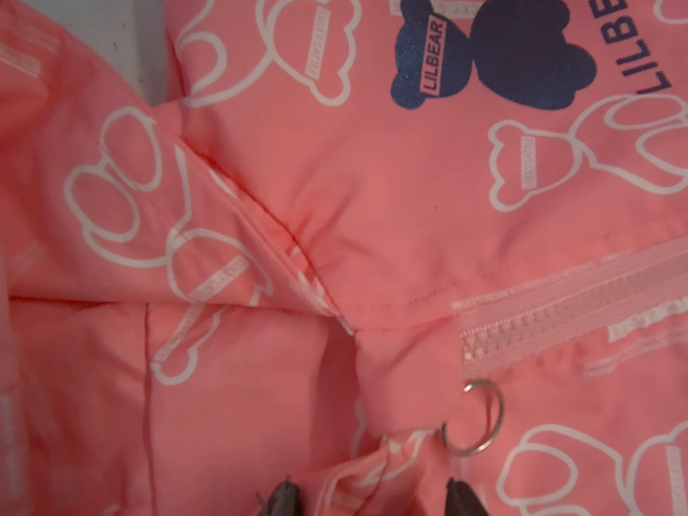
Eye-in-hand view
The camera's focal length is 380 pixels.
Estimate, in the real 3D scene, the distance from the spot at column 11, row 240 to the spot at column 530, row 240.
Options: 16 centimetres | 7 centimetres
16 centimetres
How far does the camera sit from the spot at column 530, row 240?
Options: 11 centimetres | 16 centimetres
11 centimetres
Could you estimate how far the spot at column 11, row 240 is from the camera?
Options: 13 centimetres | 9 centimetres
13 centimetres
Depth-wise, which is further back, the spot at column 597, row 278 or the spot at column 600, row 27?
Options: the spot at column 597, row 278 | the spot at column 600, row 27
the spot at column 600, row 27
Depth to the spot at column 105, row 320, please.
Options: 19 centimetres | 30 centimetres | 12 centimetres
12 centimetres
Looking at this photo, what's the depth of the spot at column 486, row 308?
Options: 17 centimetres | 11 centimetres
11 centimetres
what is distance of the spot at column 36, row 140 to the camera
Options: 13 centimetres | 46 centimetres | 25 centimetres
13 centimetres
